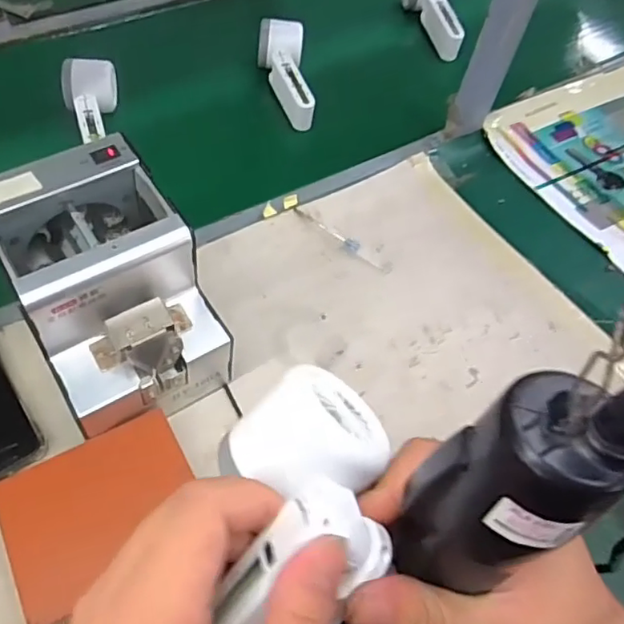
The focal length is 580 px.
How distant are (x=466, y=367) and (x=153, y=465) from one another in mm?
289

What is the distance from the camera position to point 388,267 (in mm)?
607

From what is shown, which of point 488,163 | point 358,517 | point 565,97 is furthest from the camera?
point 565,97

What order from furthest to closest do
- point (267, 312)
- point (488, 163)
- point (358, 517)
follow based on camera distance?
1. point (488, 163)
2. point (267, 312)
3. point (358, 517)

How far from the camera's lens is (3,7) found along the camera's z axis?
2.571 feet

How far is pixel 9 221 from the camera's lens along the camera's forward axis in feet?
1.33

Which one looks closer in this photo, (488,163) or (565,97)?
(488,163)

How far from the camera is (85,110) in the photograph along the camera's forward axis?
62.6 centimetres

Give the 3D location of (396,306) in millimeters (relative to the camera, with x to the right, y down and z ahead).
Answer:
(81, -6, 581)

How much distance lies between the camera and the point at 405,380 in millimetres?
531

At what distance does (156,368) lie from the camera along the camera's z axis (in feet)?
1.38

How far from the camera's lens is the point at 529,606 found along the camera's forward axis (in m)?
0.22

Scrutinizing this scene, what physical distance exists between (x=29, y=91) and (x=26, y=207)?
1.500 ft

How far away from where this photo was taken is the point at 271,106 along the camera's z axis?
78.9 centimetres

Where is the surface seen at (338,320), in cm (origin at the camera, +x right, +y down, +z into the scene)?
(2.4, 0.7, 56.1)

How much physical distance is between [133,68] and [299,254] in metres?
0.35

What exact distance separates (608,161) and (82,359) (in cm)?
66.6

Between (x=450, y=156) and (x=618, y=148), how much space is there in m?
0.23

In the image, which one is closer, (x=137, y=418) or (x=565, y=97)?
(x=137, y=418)

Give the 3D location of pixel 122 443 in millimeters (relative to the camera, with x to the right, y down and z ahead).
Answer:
(-141, 98, 429)

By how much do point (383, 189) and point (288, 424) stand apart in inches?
18.34

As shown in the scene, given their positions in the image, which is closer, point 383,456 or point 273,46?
point 383,456

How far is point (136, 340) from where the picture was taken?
40.2 centimetres
